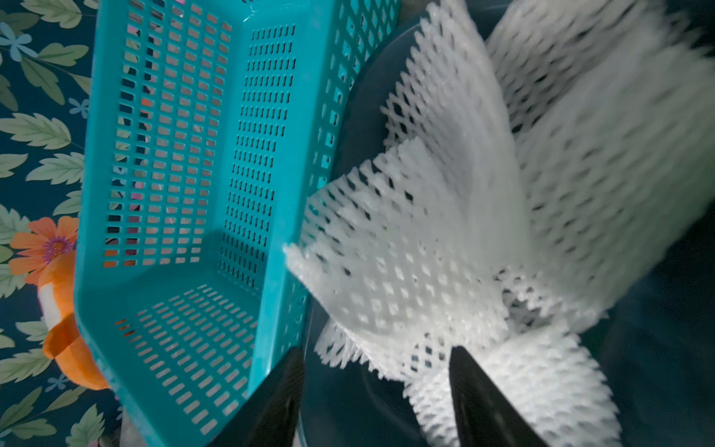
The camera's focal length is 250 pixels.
forward distance from fingertips along the approach axis to the blue basket @ (222, 84) (m): 0.254
left or right from the gripper to the blue basket @ (222, 84): left
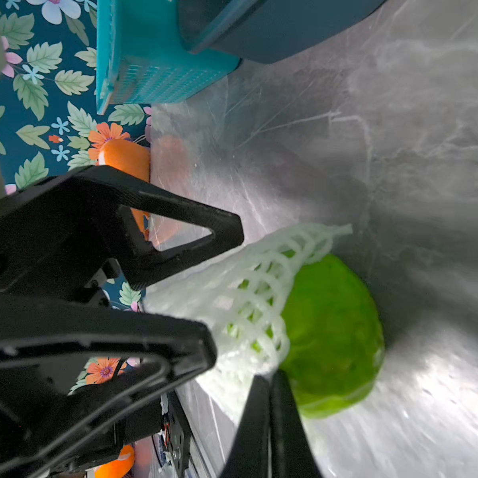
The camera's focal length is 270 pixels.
forward distance from fingertips along the approach axis to the blue basket @ (148, 70) (m): 0.192
left or right from the gripper to the blue basket @ (148, 70): left
